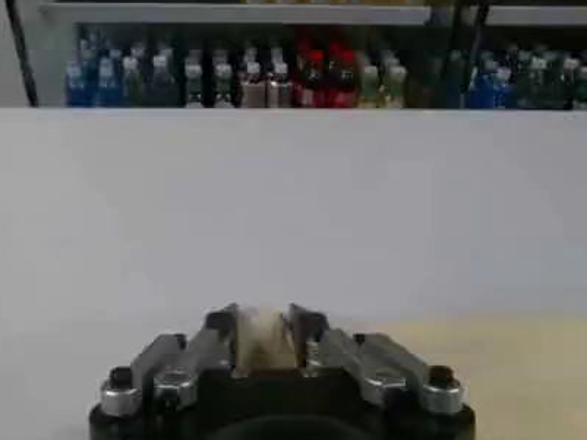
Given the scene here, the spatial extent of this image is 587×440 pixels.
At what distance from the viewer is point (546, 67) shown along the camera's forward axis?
4.106ft

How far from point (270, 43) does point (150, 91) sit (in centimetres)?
32.0

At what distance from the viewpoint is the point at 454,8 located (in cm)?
110.4

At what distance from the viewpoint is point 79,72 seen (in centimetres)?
109.2

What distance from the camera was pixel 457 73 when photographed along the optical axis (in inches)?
46.47

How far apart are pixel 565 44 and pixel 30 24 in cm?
127.7

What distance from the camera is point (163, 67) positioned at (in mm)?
1116

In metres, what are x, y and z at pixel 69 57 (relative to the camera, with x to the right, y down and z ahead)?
(-0.554, -0.402, 1.129)

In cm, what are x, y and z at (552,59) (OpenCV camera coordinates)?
(62.5, -39.3, 124.0)

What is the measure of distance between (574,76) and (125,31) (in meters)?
1.115

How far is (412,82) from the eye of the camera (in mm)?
1268

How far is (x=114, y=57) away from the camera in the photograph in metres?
1.098

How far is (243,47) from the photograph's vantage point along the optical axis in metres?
1.166

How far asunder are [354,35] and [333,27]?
0.193ft
